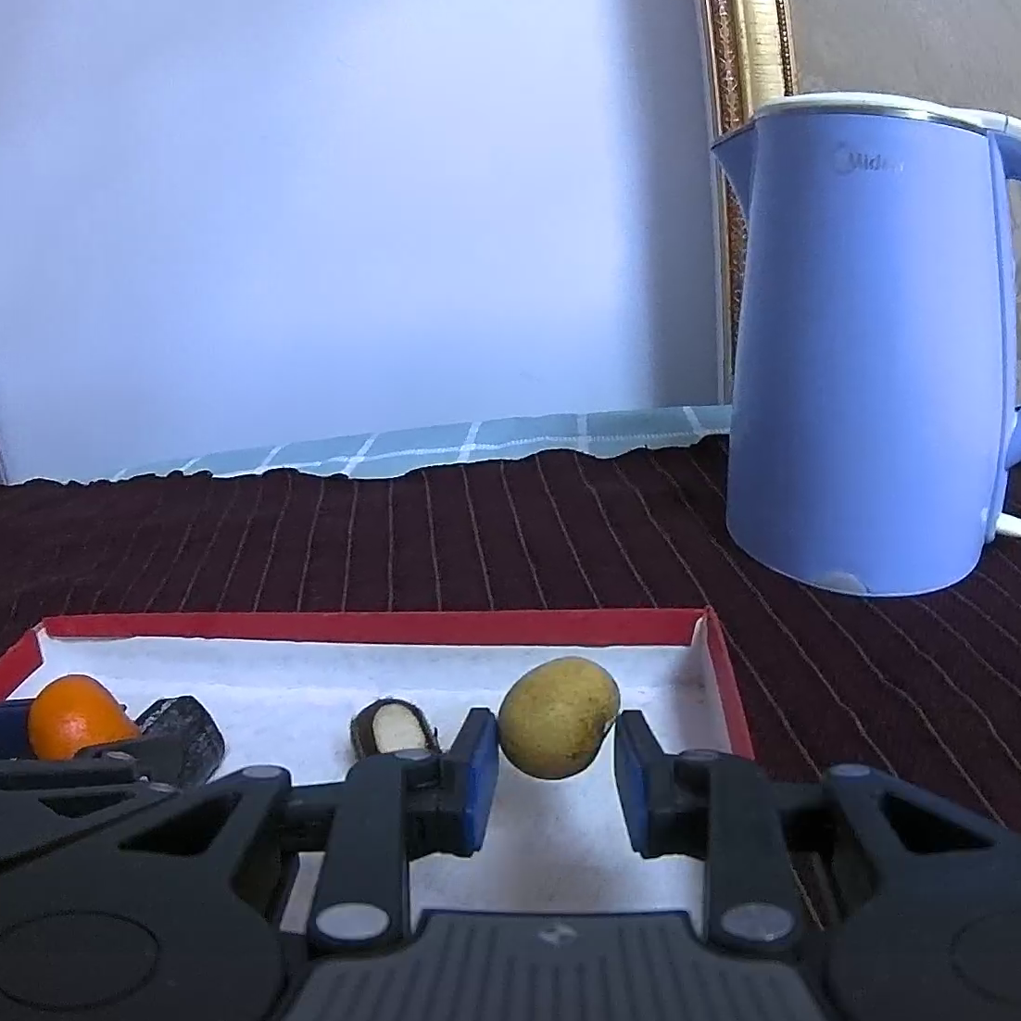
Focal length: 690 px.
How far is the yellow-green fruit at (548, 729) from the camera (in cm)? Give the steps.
True size: about 2.7 cm
Opposite edges: (526, 772), (586, 659)
Size in the image = sqrt((586 - 526)^2 + (772 - 659)^2) = 128 px
Distance = focal length * true size / size in the image = 690 * 2.7 / 128 = 14.6 cm
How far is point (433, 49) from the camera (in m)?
0.598
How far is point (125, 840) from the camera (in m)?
0.064
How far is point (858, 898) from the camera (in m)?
0.064
